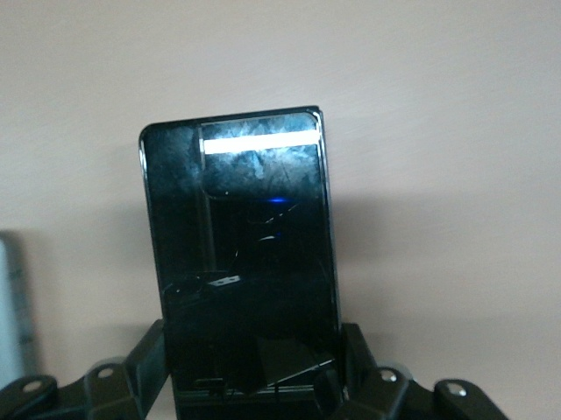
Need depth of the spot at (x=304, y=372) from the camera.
About 129 millimetres.
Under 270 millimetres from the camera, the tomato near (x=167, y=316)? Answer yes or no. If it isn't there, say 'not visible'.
not visible
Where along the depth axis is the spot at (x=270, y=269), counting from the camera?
About 126 millimetres.
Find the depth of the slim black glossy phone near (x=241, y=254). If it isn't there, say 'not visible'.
About 126 millimetres.
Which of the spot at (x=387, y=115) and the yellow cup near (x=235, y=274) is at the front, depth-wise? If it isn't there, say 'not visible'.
not visible
